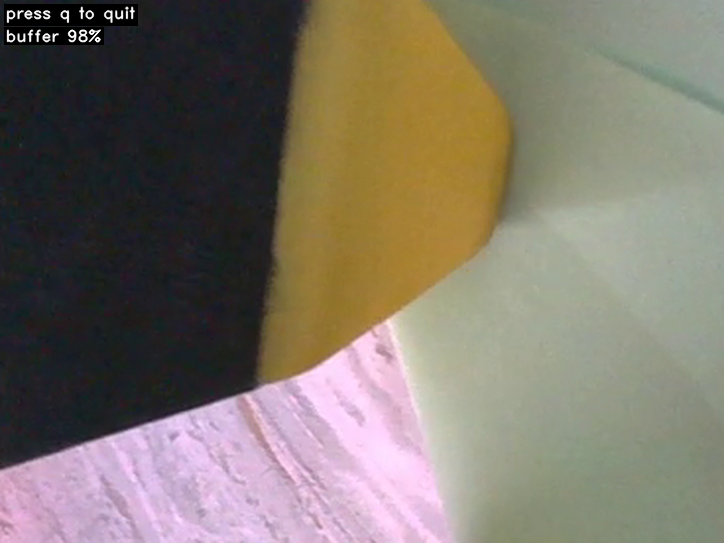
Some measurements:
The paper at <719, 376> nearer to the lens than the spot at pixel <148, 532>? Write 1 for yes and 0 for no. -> 1
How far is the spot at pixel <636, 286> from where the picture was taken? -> Roughly 8.2 cm.
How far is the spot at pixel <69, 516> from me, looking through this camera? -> Roughly 18.5 cm.
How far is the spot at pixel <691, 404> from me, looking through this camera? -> Roughly 8.0 cm.
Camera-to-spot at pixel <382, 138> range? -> Roughly 6.3 cm.
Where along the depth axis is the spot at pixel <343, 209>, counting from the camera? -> Roughly 6.1 cm.
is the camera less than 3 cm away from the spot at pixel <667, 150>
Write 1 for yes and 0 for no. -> 0
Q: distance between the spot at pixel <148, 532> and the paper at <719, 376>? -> Roughly 12.6 cm.
